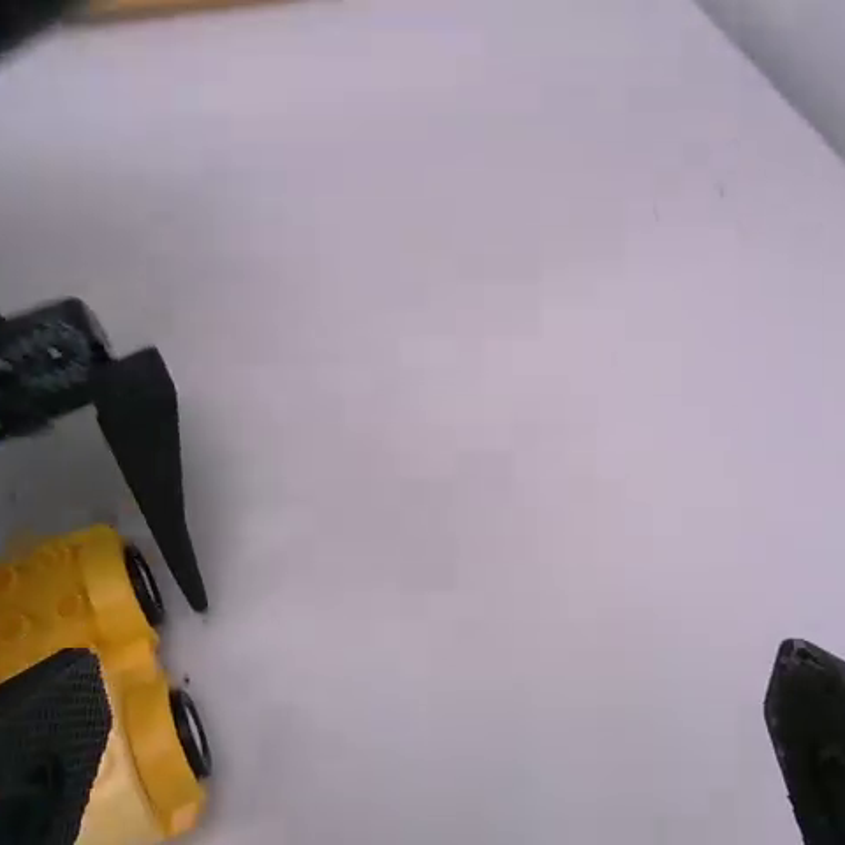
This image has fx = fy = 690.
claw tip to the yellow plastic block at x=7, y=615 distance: 16 cm
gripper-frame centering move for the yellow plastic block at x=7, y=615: 12 cm left and 6 cm down
